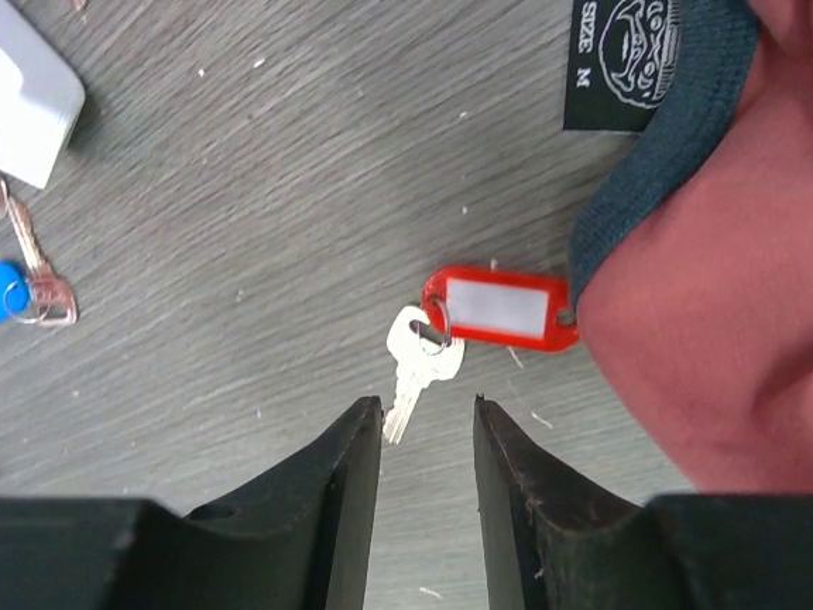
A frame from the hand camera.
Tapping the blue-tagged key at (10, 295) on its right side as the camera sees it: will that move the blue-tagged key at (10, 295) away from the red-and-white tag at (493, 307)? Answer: yes
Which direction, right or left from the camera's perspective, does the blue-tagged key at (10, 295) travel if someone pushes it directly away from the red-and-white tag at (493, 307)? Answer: left
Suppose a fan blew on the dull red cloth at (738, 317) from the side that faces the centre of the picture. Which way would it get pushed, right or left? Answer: right
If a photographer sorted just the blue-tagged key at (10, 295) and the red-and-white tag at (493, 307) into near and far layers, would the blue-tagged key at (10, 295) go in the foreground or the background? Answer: the background
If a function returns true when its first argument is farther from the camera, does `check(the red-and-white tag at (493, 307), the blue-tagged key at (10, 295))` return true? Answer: no
